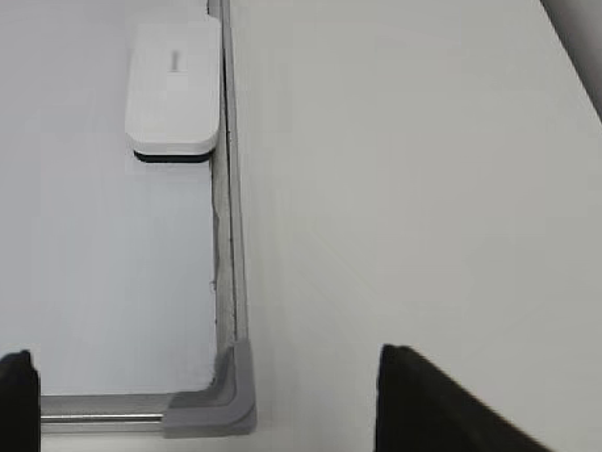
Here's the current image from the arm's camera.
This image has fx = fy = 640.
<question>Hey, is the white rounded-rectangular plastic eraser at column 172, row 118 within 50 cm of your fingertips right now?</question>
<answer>yes</answer>
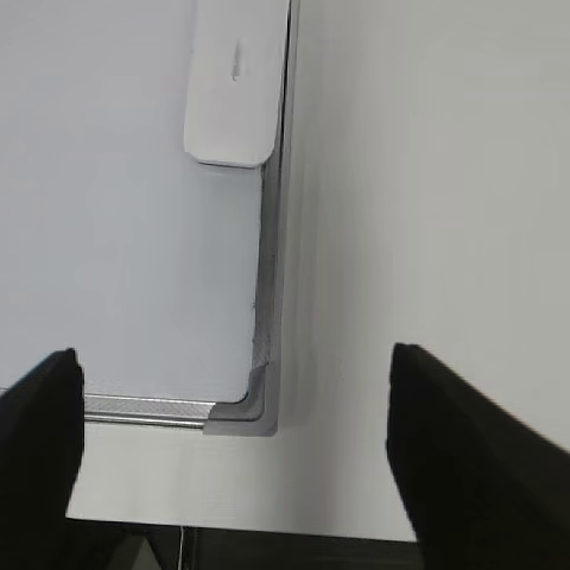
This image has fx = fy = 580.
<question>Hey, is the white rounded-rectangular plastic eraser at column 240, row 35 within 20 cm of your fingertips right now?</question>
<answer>no</answer>
